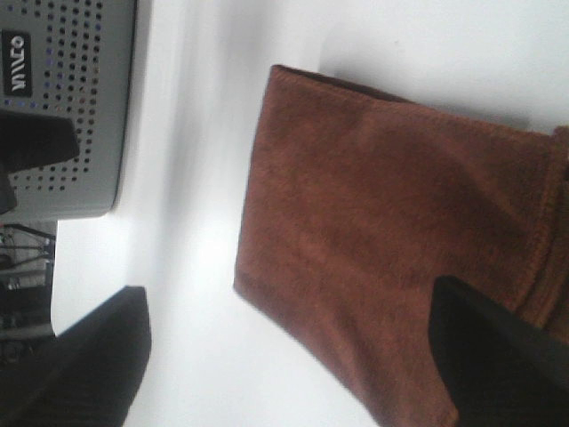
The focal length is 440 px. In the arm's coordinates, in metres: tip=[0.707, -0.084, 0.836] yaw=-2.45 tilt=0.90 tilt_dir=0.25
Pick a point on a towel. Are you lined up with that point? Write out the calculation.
Towel: pixel (390, 258)
Where the gripper would land if it went straight down: (399, 285)
Error right in the picture ≈ -0.004 m
Error up in the picture ≈ 0.009 m
Picture right, in the arm's axes = (cos(yaw), sin(yaw)) = (cos(-2.45), sin(-2.45)) = (-0.770, -0.638)
Picture up, in the arm's axes = (-sin(yaw), cos(yaw)) = (0.638, -0.770)
Move = error right * picture right + error up * picture up = -0.004 * (-0.770, -0.638) + 0.009 * (0.638, -0.770) = (0.009, -0.004) m
New position = tip + move = (0.707, -0.084) + (0.009, -0.004) = (0.716, -0.088) m
Distance to move = sqrt(0.009^2 + (-0.004)^2) = 0.010 m
Lined up (within 0.02 m)? 0.010 < 0.02, so yes
